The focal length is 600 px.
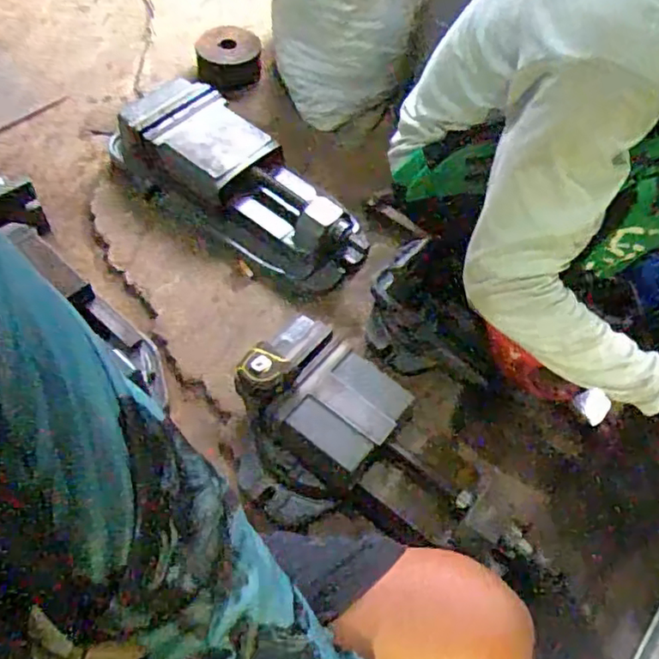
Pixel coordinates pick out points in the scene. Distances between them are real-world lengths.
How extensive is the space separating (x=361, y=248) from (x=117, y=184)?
20.99 inches

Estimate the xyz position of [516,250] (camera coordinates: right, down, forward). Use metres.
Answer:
(0.208, -0.087, 0.672)

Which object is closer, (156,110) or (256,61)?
(156,110)

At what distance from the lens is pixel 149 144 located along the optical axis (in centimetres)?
122.5

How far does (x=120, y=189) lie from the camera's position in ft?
4.141

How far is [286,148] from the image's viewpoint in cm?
152.9

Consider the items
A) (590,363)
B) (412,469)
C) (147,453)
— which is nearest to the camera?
(147,453)

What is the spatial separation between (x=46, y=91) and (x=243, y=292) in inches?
30.13

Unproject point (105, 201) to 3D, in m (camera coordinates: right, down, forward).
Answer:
(-0.470, -0.268, 1.265)

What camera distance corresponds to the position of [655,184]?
0.593 meters

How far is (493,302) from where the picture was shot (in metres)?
0.704

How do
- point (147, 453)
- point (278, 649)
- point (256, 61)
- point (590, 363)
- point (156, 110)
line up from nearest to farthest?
point (147, 453) < point (278, 649) < point (590, 363) < point (156, 110) < point (256, 61)

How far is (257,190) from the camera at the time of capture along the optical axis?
1204mm

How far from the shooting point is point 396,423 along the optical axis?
0.877 meters

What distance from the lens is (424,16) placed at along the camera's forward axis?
1240 millimetres

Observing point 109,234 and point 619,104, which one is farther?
point 109,234

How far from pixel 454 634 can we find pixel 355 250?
2.717 feet

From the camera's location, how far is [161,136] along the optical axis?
1.223 meters

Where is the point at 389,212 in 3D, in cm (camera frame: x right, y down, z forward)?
(12.7, -25.0, 128.9)

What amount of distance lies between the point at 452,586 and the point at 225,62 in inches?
55.46

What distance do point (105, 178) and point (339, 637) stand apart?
111.4cm

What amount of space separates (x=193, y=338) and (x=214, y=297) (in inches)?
4.87

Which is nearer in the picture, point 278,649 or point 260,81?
point 278,649
